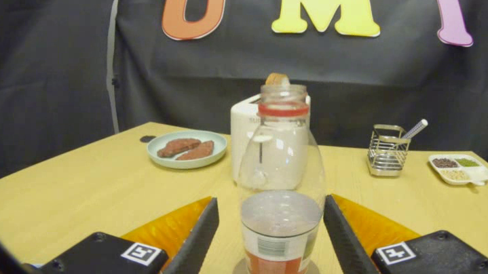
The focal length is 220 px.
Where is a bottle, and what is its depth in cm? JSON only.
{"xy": [280, 180], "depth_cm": 11.9}
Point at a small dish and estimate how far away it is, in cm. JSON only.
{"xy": [201, 135], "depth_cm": 55.8}
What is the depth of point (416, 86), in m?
0.57
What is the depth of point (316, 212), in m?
0.12
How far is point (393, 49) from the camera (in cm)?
56.9
